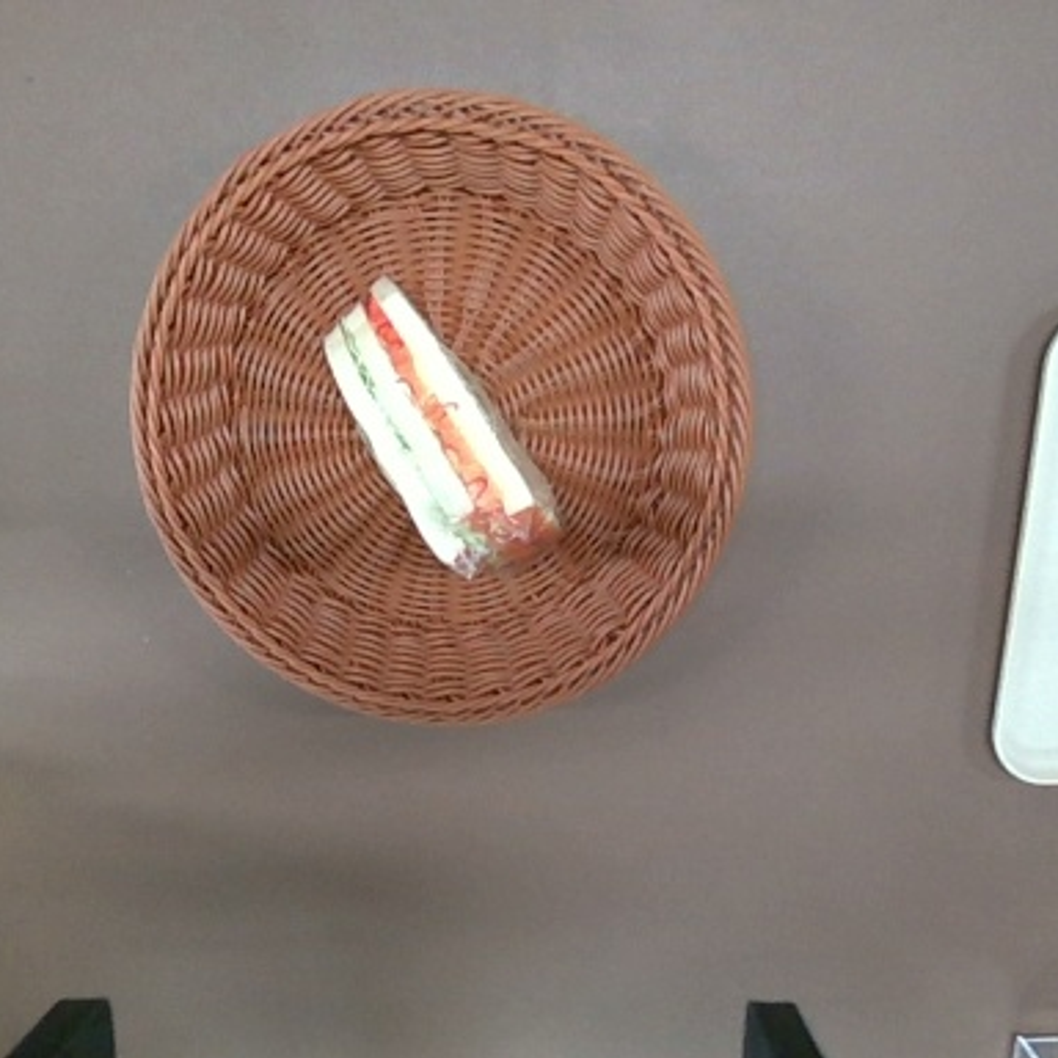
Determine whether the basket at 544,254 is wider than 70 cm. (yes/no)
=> No.
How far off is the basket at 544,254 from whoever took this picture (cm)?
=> It's 51.7 cm away.
